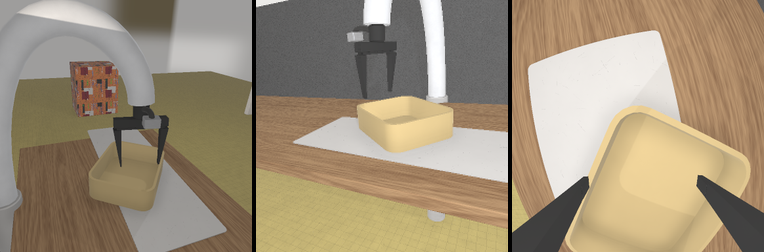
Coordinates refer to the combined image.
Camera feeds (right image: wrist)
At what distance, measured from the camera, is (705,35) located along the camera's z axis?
0.250 m

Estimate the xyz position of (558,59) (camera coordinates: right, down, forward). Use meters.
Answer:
(-0.136, -0.115, 0.251)

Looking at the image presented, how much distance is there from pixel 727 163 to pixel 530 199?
377 millimetres

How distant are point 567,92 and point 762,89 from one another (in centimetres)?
35.4

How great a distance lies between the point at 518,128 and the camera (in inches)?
10.22

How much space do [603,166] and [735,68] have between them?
0.284m

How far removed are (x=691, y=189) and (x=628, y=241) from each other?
0.157 meters

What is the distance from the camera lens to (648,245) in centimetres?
26.6

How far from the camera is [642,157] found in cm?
25.6

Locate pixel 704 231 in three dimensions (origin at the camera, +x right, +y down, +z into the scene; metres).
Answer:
(0.104, 0.166, 0.214)

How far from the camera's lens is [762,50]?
0.251 m

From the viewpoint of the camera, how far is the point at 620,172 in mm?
258

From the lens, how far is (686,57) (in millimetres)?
253

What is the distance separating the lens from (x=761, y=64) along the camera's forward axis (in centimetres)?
25.3
